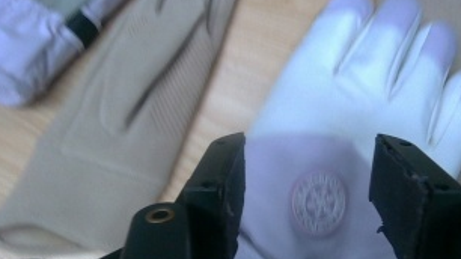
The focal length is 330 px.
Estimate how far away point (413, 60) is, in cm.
17.0
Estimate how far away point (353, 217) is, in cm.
14.9
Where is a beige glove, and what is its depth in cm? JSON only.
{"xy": [97, 175], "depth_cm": 20.0}
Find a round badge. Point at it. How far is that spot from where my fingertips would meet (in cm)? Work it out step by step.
Where the fingertips would meet: at (302, 164), depth: about 11.2 cm
Round badge: at (318, 190), depth: about 14.6 cm
Ahead = object depth - fingertip depth = 14.6 - 11.2 = 3.4 cm
Right of the fingertips: about 1.0 cm
Down from the fingertips: about 1.3 cm
Distance = sqrt(ahead^2 + right^2 + down^2) = sqrt(3.4^2 + 1.0^2 + 1.3^2) = 3.8 cm
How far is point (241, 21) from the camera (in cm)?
23.9
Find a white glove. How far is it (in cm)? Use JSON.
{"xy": [360, 89], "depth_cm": 16.0}
